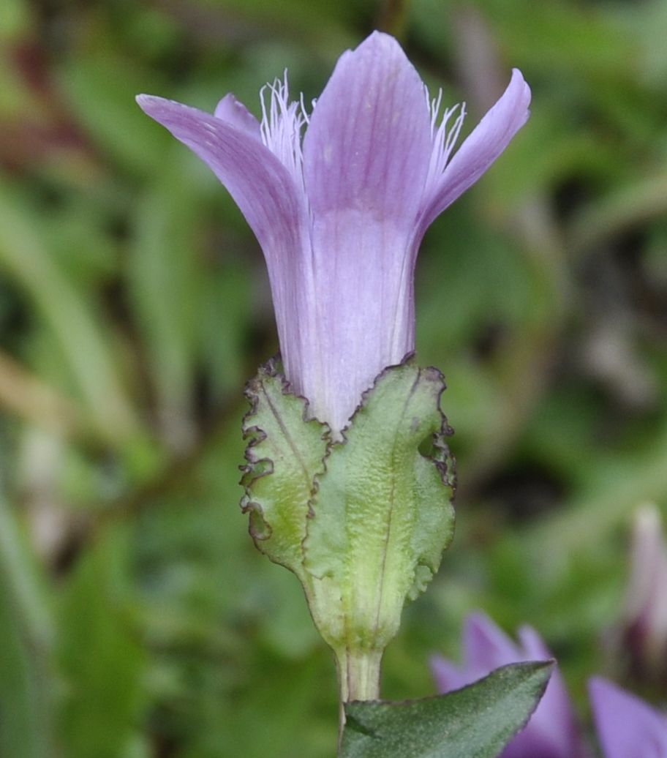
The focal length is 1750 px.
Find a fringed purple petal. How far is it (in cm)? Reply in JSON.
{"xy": [363, 214], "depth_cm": 8.5}
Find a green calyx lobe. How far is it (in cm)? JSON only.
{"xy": [352, 500], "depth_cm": 8.2}
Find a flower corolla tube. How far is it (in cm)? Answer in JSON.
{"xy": [343, 205], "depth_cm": 8.4}
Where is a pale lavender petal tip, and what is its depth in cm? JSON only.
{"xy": [481, 147], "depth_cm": 8.1}
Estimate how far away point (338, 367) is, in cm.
8.5
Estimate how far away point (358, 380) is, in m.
0.09
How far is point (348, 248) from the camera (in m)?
0.09
